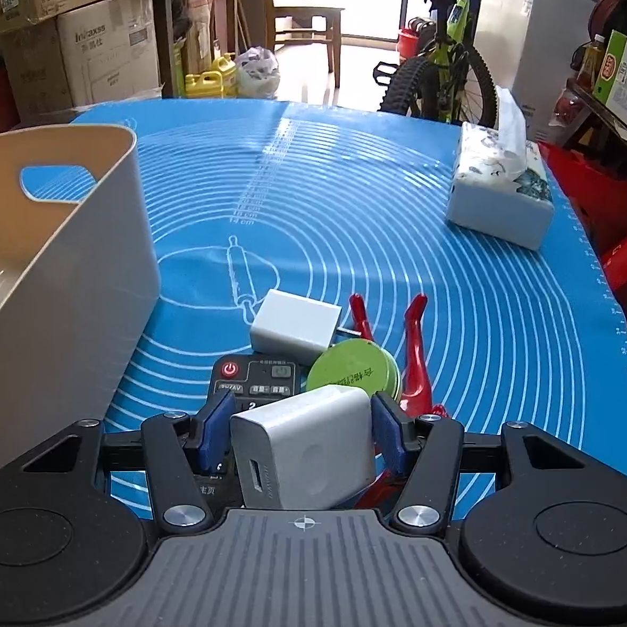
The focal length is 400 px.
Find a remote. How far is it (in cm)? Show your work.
Position in the image: (253, 380)
Endpoints: (210, 381), (299, 383)
Size in the image = √((299 - 210)² + (383 - 381)²) = 89 px
True size ≈ 4.8 cm
Distance from the camera = focal length × true size / size in the image = 400 × 4.8 / 89 = 21.6 cm
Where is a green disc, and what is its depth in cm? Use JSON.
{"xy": [352, 369], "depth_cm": 19.7}
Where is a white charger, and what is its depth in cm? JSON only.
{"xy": [307, 446], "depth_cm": 11.3}
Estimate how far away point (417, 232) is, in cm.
32.0
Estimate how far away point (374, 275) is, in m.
0.284
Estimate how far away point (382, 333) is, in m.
0.250
